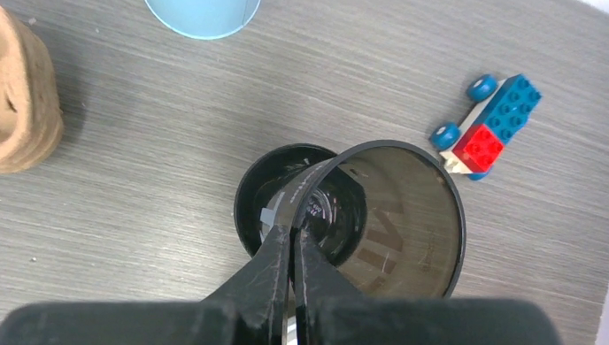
Prompt: The surface at x=70, y=230 vs the surface at x=589, y=124: is the first one nearer the camera? Yes or no?
Response: yes

Prompt: How far is the surface at x=463, y=280 from where the picture was taken in m? No need to be exact. Digits only.
Response: 0.39

Prompt: Which sits in front relative to the camera, the surface at x=469, y=310 or the surface at x=308, y=128?
Response: surface at x=469, y=310

Prompt: how far apart the surface at x=520, y=289 and the surface at x=463, y=280
(Unit: m) No need to be exact. Digits only.
Response: 0.07

Prompt: Measure how much further back the surface at x=520, y=289 is relative to the surface at x=466, y=161. (Unit: m) No need to be exact. Digits only.
Response: 0.06

Prompt: I want to know how far the surface at x=589, y=124 is from the surface at x=70, y=230. (Unit: m) No need to be exact. Digits only.
Response: 0.54

